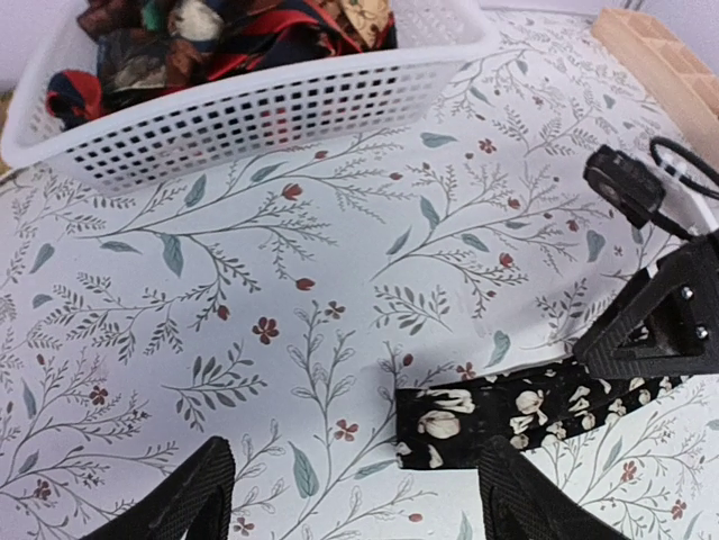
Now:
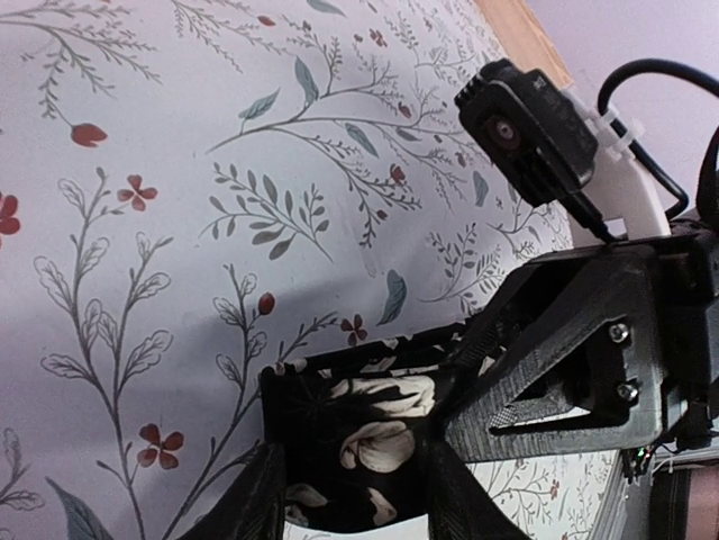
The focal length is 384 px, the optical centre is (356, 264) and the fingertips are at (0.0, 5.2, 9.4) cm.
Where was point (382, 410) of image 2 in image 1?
[439, 404]
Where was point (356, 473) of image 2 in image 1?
[424, 436]
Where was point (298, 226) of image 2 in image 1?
[428, 313]
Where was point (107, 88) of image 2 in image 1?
[309, 256]
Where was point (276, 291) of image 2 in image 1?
[414, 352]
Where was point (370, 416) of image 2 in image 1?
[432, 407]
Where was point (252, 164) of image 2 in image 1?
[397, 282]
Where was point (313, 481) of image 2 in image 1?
[405, 440]
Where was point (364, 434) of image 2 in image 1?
[429, 416]
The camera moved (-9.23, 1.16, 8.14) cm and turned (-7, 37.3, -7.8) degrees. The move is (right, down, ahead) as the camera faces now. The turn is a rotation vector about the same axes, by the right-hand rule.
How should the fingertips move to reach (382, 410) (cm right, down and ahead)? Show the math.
Same point in image 1: (439, 404)
Lens distortion: small
Corrected for the turn = (439, 404) rotated by (7, -37.3, 7.8) degrees = (160, 354)
Parallax in x = 160 − 382 = -222 px
Pixels from centre = 160 − 356 = -196 px
Depth = (focal length × move right − pixels from centre × move ahead) ÷ parallax = (384 × (-9.23) − (-196) × 8.14) ÷ (-222) = (-3544.32 − (-1595.44)) ÷ (-222) = -1948.88 ÷ (-222) = 8.8 cm
Right of the camera ≈ 0.6 cm
Down from the camera ≈ 3.5 cm
From the fingertips = (right, down, depth) − fingertips = (0.6, 3.5, 8.8) − (0.0, 5.2, 9.4) = (0.6, -1.7, -0.6) cm
Is that point where the fingertips would close? maybe
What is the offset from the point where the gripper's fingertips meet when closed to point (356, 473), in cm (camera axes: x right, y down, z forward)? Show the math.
Same point in image 1: (424, 436)
Lens distortion: significant, but it mostly cancels in the depth
Corrected for the turn = (424, 436) rotated by (7, -37.3, 7.8) degrees = (137, 388)
Parallax in x = 137 − 356 = -219 px
Pixels from centre = 137 − 356 = -219 px
Depth = (focal length × move right − pixels from centre × move ahead) ÷ parallax = (384 × (-9.23) − (-219) × 8.14) ÷ (-219) = (-3544.32 − (-1782.66)) ÷ (-219) = -1761.66 ÷ (-219) = 8.0 cm
Right of the camera ≈ 0.0 cm
Down from the camera ≈ 4.8 cm
From the fingertips = (right, down, depth) − fingertips = (0.0, 4.8, 8.0) − (0.0, 5.2, 9.4) = (0.0, -0.4, -1.4) cm
Is that point where the fingertips would close? yes
